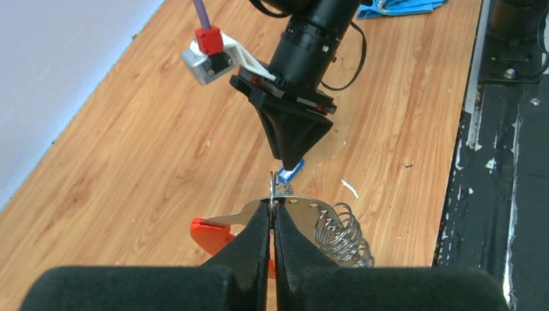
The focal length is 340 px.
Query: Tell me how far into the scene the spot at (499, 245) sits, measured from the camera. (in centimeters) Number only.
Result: 35
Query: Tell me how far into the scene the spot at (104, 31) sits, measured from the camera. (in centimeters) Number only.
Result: 76
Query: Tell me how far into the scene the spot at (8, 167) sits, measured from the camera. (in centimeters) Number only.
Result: 63
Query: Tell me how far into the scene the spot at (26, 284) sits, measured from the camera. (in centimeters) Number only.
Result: 50
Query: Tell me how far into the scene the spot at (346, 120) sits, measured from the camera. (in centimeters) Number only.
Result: 49
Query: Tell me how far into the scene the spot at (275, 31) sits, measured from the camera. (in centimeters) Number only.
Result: 66
